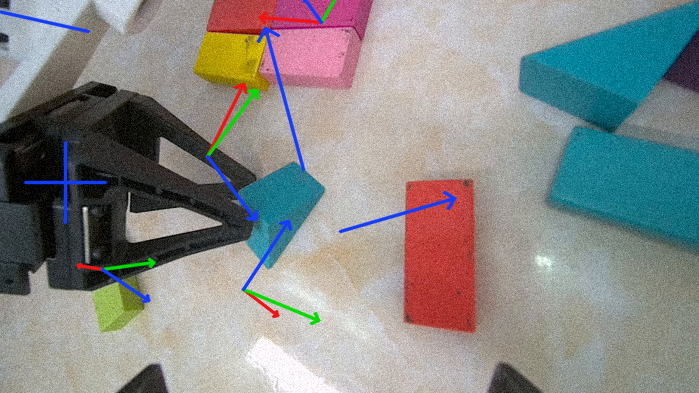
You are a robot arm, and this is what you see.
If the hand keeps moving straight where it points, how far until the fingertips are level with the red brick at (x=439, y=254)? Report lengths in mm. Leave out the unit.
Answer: 59
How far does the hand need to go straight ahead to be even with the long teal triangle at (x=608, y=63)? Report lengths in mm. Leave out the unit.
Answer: 64
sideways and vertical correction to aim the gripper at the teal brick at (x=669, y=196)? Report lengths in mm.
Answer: right by 120; up by 37
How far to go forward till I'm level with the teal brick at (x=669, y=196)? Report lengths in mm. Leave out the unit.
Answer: 43
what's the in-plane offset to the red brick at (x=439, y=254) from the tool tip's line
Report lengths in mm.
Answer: right by 49; up by 2
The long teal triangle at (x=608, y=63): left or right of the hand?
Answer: right
